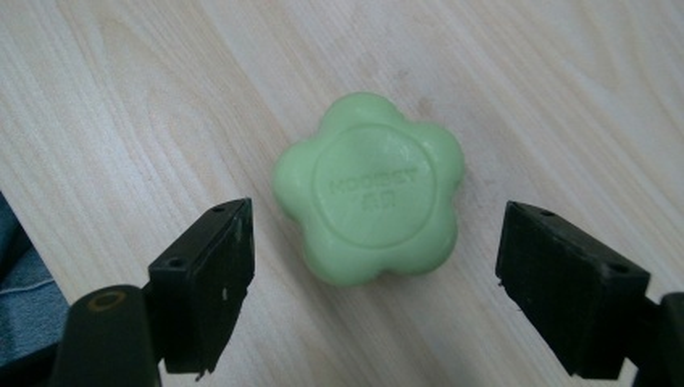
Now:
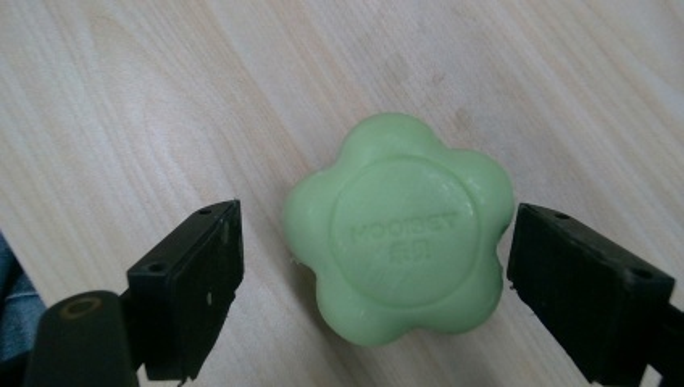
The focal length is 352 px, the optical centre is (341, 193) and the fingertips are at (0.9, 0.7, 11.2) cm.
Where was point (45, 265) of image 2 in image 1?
[66, 257]
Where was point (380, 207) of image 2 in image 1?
[354, 165]
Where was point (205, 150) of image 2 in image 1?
[202, 134]
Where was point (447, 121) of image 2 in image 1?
[412, 108]
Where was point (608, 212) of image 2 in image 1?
[549, 183]
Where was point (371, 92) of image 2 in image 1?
[347, 84]
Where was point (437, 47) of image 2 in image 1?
[402, 47]
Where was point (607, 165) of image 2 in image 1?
[546, 144]
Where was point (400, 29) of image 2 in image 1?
[371, 33]
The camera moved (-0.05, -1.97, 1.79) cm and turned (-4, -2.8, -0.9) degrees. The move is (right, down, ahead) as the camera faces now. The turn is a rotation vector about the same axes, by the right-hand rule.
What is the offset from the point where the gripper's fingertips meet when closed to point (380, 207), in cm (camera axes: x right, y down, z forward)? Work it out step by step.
Match in image 1: (354, 165)
Lens distortion: small
Without the rotation = (354, 165) rotated by (4, 2.8, 0.9) degrees = (372, 140)
Disparity in y = 140 - 207 = -67 px
Pixels from centre = 140 - 193 = -53 px
Depth = (focal length × move down - pixels from centre × move ahead) / disparity = (352 × (-1.97) - (-53) × 1.79) / (-67) = (-693.44 - (-94.87)) / (-67) = -598.57 / (-67) = 8.9 cm
Right of the camera = (x - centre x) × depth / focal length = (380 - 341) × 8.9 / 352 = 1.0 cm
Down from the camera = (y - centre y) × depth / focal length = (207 - 193) × 8.9 / 352 = 0.4 cm
Offset = (right, down, depth) - fingertips = (1.0, 0.4, 8.9) - (0.9, 0.7, 11.2) = (0.1, -0.3, -2.3) cm
Would closing now pinch that exact spot? yes
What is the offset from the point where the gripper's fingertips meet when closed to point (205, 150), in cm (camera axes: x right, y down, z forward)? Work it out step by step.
Match in image 1: (202, 134)
Lens distortion: small
Without the rotation = (202, 134) rotated by (4, 2.8, 0.9) degrees = (221, 108)
Disparity in y = 108 - 150 = -42 px
Pixels from centre = 108 - 193 = -85 px
Depth = (focal length × move down - pixels from centre × move ahead) / disparity = (352 × (-1.97) - (-85) × 1.79) / (-42) = (-693.44 - (-152.15)) / (-42) = -541.29 / (-42) = 12.9 cm
Right of the camera = (x - centre x) × depth / focal length = (205 - 341) × 12.9 / 352 = -5.0 cm
Down from the camera = (y - centre y) × depth / focal length = (150 - 193) × 12.9 / 352 = -1.6 cm
Offset = (right, down, depth) - fingertips = (-5.0, -1.6, 12.9) - (0.9, 0.7, 11.2) = (-5.9, -2.3, 1.7) cm
Would closing now pinch that exact spot? no
